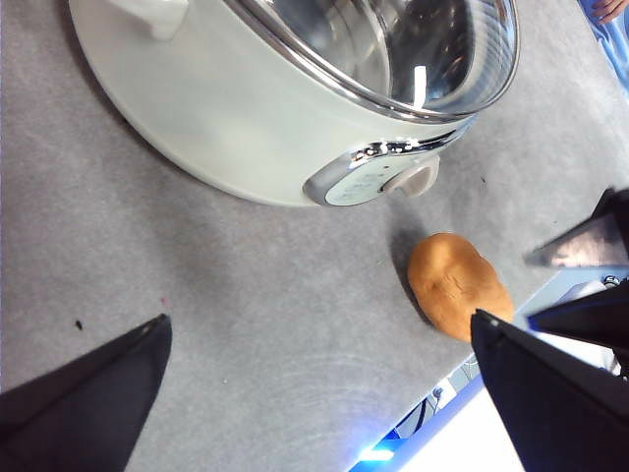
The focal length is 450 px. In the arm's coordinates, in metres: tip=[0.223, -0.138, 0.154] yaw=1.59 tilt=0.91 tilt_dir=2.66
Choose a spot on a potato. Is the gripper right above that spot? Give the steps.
Potato: pixel (459, 285)
Spot straight below the gripper: (184, 375)
Gap right in the image ≈ 0.187 m
Gap up in the image ≈ 0.069 m
Image right, in the arm's axes = (cos(yaw), sin(yaw)) = (cos(1.59), sin(1.59)) = (-0.019, 1.000)
Image up, in the arm's axes = (-sin(yaw), cos(yaw)) = (-1.000, -0.019)
Move = gap right × image right + gap up × image up = 0.187 × (-0.019, 1.000) + 0.069 × (-1.000, -0.019) = (-0.073, 0.186) m
Target = tip + move = (0.223, -0.138) + (-0.073, 0.186) = (0.150, 0.048) m
Distance to move = √((-0.073)² + 0.186²) = 0.200 m
Lined up (within 0.02 m)? 0.200 ≥ 0.02, so no
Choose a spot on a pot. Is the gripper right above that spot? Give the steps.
Pot: pixel (247, 118)
Spot straight below the gripper: (184, 375)
Gap right in the image ≈ -0.011 m, after correcting for the viewing angle (in raw pixels, the point is right of the landing spot)
Gap up in the image ≈ 0.103 m
Image right, in the arm's axes = (cos(yaw), sin(yaw)) = (cos(1.59), sin(1.59)) = (-0.019, 1.000)
Image up, in the arm's axes = (-sin(yaw), cos(yaw)) = (-1.000, -0.019)
Move = gap right × image right + gap up × image up = -0.011 × (-0.019, 1.000) + 0.103 × (-1.000, -0.019) = (-0.103, -0.013) m
Target = tip + move = (0.223, -0.138) + (-0.103, -0.013) = (0.120, -0.151) m
Distance to move = √((-0.103)² + (-0.013)²) = 0.104 m
Lined up (within 0.02 m)? 0.104 ≥ 0.02, so no
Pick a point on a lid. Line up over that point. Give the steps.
Lid: pixel (413, 50)
Spot straight below the gripper: (184, 375)
Gap right in the image ≈ 0.122 m
Gap up in the image ≈ 0.232 m
Image right, in the arm's axes = (cos(yaw), sin(yaw)) = (cos(1.59), sin(1.59)) = (-0.019, 1.000)
Image up, in the arm's axes = (-sin(yaw), cos(yaw)) = (-1.000, -0.019)
Move = gap right × image right + gap up × image up = 0.122 × (-0.019, 1.000) + 0.232 × (-1.000, -0.019) = (-0.234, 0.118) m
Target = tip + move = (0.223, -0.138) + (-0.234, 0.118) = (-0.011, -0.020) m
Distance to move = √((-0.234)² + 0.118²) = 0.262 m
Lined up to begin with (within 0.02 m)? 0.262 ≥ 0.02, so no
